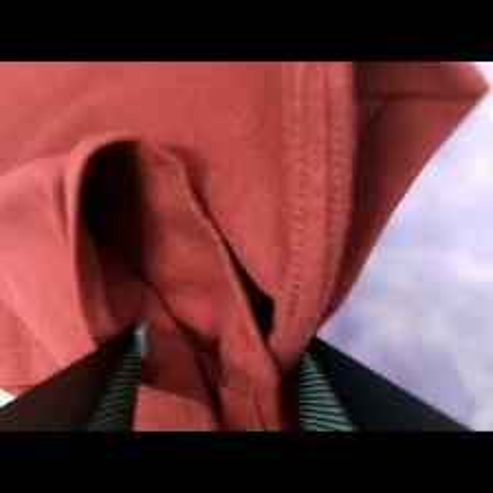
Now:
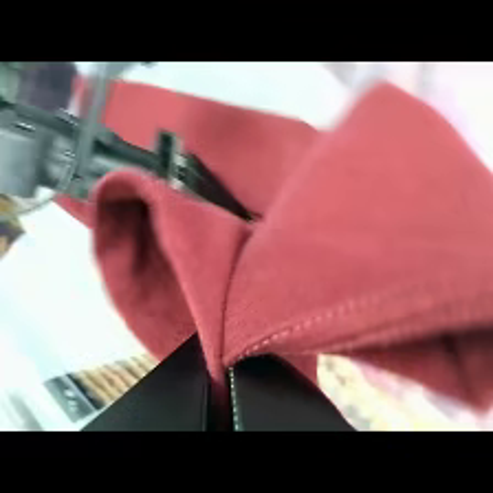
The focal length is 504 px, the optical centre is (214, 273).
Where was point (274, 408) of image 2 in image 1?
on the gripper
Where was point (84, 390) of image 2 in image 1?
out of view
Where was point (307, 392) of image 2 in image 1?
on the gripper
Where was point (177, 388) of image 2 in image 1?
on the gripper
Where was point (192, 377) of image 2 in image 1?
on the gripper
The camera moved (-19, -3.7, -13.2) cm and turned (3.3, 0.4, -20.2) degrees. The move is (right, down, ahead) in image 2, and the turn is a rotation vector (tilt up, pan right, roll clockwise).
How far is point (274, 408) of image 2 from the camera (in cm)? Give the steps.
Same point in image 1: it moves with the camera, so can't triangulate
Depth ~ 11.1 cm
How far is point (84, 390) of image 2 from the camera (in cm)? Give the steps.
Same point in image 1: out of view, so can't triangulate
Depth ~ 66.5 cm
